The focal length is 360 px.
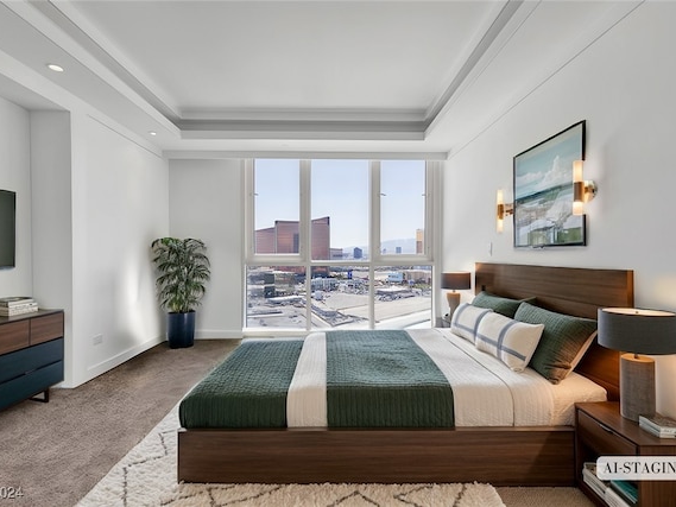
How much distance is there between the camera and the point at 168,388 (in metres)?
3.28

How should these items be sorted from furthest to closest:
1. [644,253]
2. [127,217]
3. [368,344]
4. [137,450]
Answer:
[127,217], [368,344], [137,450], [644,253]

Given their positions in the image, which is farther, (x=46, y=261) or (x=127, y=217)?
(x=127, y=217)

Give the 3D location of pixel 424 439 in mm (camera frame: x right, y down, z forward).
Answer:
(460, 988, 1889)

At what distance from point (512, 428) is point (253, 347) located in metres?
1.88

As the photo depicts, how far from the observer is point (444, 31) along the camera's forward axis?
8.70ft

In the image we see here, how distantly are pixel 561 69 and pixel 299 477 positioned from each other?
3.11 m

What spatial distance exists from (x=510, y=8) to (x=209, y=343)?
471cm

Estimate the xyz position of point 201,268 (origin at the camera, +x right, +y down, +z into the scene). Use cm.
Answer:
(-186, 21, 486)

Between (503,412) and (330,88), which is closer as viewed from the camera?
(503,412)

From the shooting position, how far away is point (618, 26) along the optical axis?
2.01 metres

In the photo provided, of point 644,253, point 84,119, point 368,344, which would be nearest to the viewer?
point 644,253

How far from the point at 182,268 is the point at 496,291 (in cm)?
376

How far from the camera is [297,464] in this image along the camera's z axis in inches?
74.3

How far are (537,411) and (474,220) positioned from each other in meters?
2.48

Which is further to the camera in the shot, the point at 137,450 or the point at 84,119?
the point at 84,119

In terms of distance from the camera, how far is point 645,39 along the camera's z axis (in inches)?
72.3

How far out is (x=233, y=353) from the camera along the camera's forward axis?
2701mm

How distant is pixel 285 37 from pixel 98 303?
10.2 ft

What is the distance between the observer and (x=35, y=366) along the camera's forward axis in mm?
2807

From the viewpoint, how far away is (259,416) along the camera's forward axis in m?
1.91

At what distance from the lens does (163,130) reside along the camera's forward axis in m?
3.98

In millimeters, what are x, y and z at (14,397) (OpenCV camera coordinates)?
(-2390, 1064, 2626)
